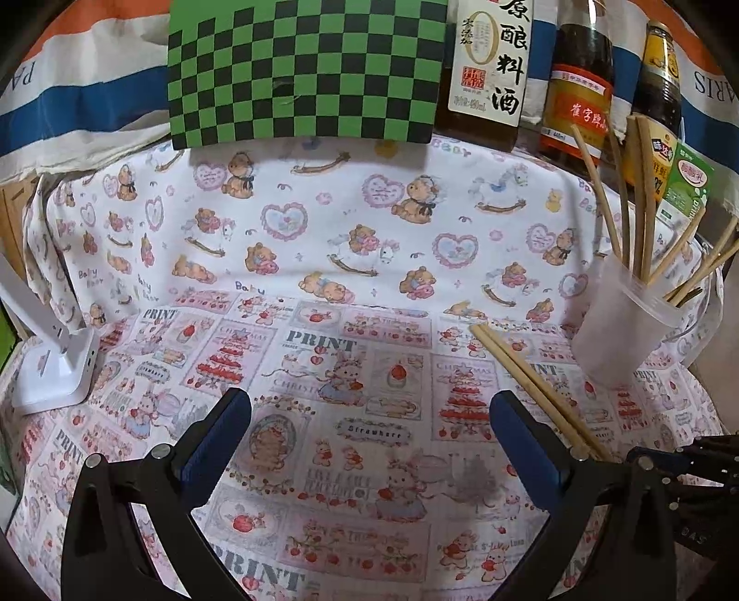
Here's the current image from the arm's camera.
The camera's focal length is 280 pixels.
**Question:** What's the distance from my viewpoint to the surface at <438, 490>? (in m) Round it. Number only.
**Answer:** 0.13

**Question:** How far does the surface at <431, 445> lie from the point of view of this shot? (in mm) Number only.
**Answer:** 153

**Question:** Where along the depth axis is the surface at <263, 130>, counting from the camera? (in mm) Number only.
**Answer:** 138

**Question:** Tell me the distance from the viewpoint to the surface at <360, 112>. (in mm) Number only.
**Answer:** 131

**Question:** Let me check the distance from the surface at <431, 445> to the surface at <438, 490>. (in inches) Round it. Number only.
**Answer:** 1

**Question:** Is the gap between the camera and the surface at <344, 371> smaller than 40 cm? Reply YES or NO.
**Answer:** YES.

